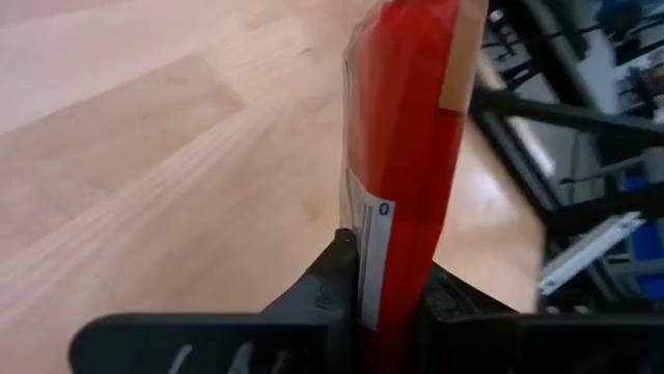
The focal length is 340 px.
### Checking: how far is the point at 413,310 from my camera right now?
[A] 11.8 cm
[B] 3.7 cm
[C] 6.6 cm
C

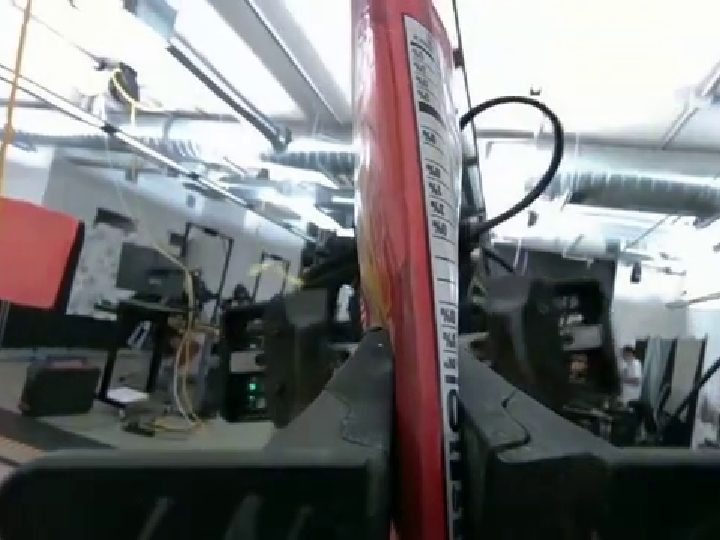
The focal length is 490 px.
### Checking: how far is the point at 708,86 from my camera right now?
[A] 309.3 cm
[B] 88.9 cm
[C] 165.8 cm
A

